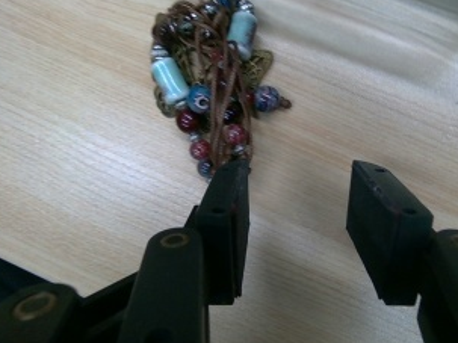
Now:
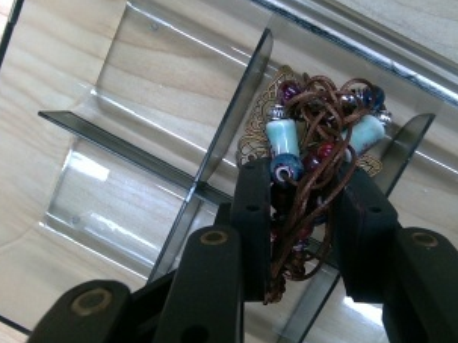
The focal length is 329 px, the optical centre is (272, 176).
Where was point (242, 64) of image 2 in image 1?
out of view
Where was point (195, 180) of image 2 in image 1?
out of view
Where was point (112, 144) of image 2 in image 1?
out of view
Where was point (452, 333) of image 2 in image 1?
on the gripper
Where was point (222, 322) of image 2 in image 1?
on the gripper
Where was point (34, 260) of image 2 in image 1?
out of view
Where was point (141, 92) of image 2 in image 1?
out of view
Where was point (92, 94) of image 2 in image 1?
out of view
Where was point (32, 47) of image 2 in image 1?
out of view
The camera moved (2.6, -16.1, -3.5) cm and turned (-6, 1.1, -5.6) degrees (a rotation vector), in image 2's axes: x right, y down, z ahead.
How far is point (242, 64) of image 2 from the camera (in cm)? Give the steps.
Match in image 1: out of view, so can't triangulate
Depth ~ 12.6 cm
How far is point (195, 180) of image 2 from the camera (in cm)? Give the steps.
Match in image 1: out of view, so can't triangulate
Depth ~ 13.3 cm
